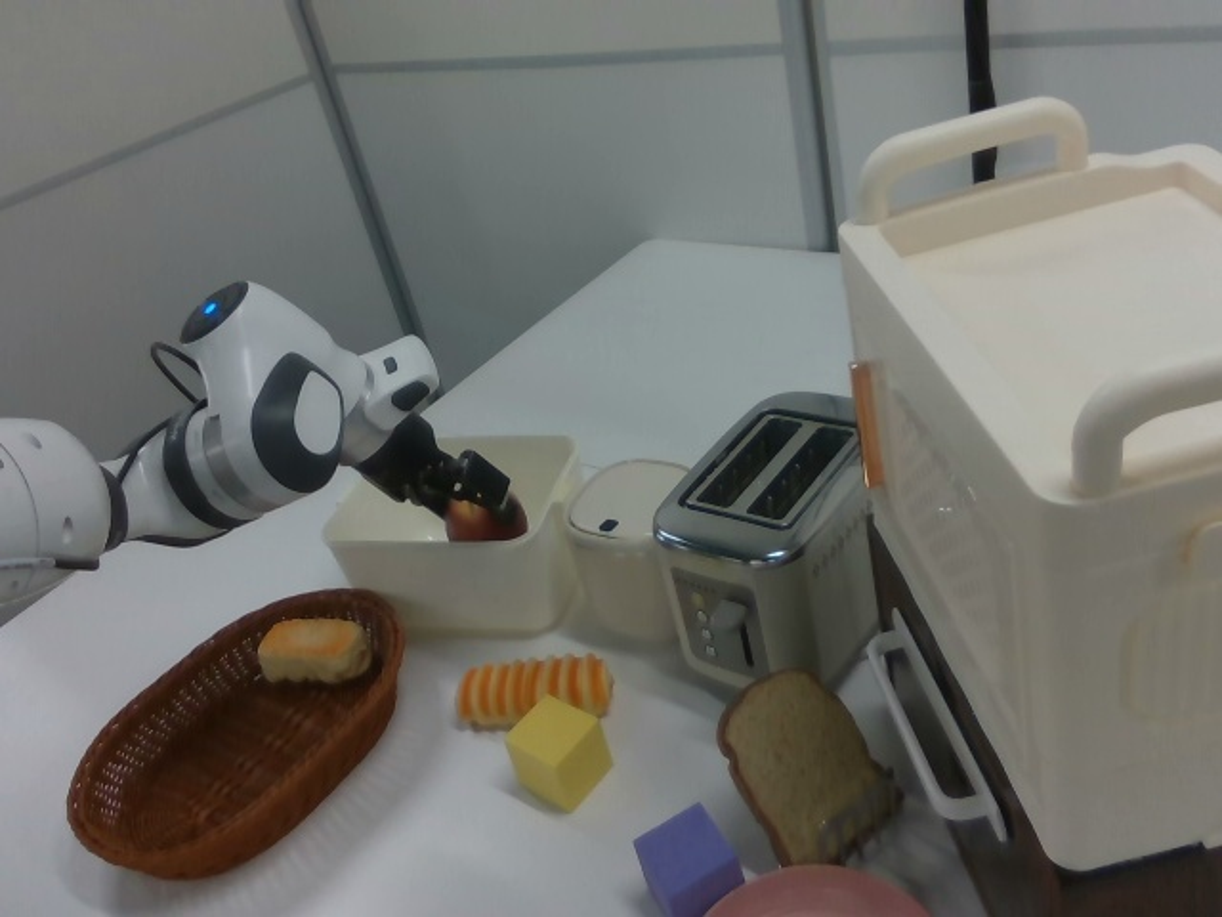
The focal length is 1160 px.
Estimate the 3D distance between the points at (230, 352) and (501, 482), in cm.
28.7
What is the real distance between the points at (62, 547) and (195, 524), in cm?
23.9
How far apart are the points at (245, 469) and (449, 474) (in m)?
0.231
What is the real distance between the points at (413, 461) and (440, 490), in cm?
5.1
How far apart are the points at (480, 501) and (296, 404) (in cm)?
25.0
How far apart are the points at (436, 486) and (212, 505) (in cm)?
23.1
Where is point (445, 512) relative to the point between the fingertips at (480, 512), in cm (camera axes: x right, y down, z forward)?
-3.7, 0.1, 1.9
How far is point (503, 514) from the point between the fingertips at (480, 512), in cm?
5.1
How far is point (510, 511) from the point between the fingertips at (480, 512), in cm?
5.7
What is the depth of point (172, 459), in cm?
89.4
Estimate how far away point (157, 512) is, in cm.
89.8
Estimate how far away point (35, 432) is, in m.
0.685
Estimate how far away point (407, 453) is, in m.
1.029
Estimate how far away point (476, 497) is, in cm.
108.2
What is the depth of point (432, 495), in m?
1.157
